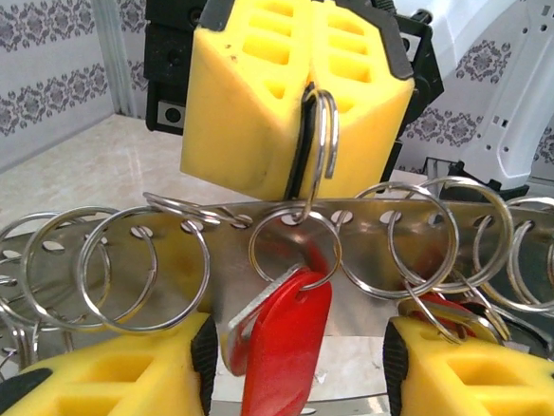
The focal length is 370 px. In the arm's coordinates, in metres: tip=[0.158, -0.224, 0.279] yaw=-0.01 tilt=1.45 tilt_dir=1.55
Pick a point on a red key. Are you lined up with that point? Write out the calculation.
Red key: pixel (285, 348)
Where the gripper would land, going straight down: (300, 334)
Offset right in the image ≈ -0.005 m
Offset up in the image ≈ -0.010 m
Image right, in the arm's axes = (cos(yaw), sin(yaw)) = (cos(-0.01), sin(-0.01)) = (1.000, -0.010)
Image up, in the arm's axes = (-sin(yaw), cos(yaw)) = (0.010, 1.000)
Move = offset right × image right + offset up × image up = -0.005 × (1.000, -0.010) + (-0.010) × (0.010, 1.000) = (-0.005, -0.010) m
Goal = tip + move = (0.158, -0.224) + (-0.005, -0.010) = (0.153, -0.234) m
Length of the move = √((-0.005)² + (-0.010)²) = 0.011 m
Lined up (within 0.02 m)? 0.011 < 0.02, so yes
